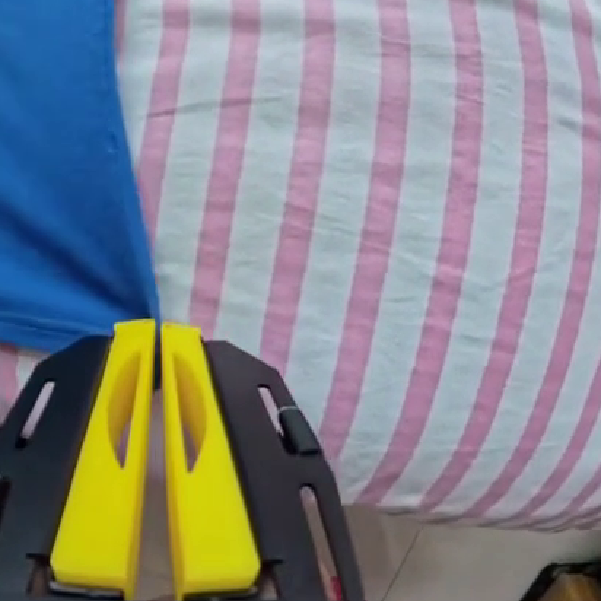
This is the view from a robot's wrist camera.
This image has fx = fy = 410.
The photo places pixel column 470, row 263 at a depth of 20.7 cm.
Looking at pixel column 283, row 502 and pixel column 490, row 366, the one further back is pixel column 490, row 366.
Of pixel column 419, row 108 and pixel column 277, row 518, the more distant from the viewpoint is pixel column 419, row 108.
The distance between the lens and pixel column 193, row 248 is 20.2 cm.
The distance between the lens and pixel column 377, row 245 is 20.5 cm.
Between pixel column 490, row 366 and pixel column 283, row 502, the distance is 17.7 cm.
